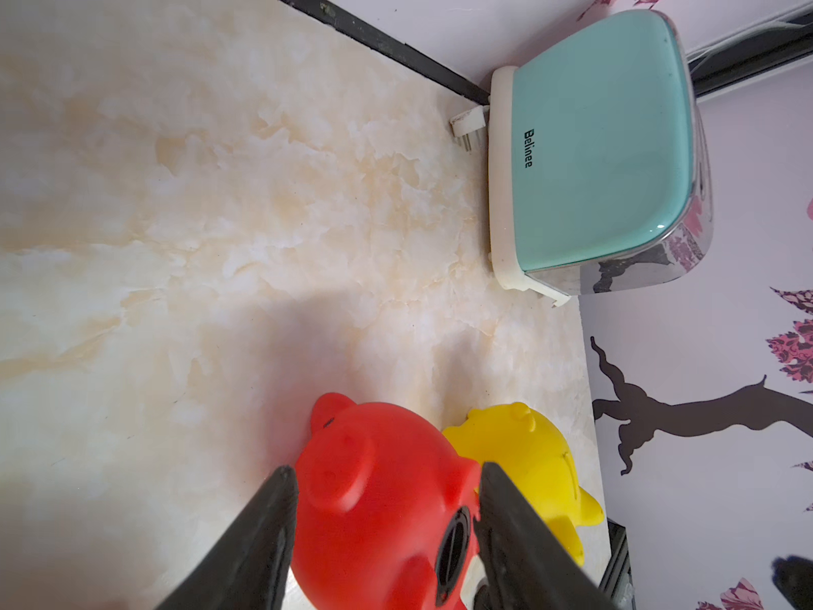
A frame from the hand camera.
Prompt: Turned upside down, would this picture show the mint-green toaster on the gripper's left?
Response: yes

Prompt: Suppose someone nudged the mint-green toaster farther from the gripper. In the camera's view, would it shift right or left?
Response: right

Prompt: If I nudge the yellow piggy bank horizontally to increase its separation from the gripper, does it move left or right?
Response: right

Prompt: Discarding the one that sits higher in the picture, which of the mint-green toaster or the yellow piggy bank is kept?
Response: the yellow piggy bank

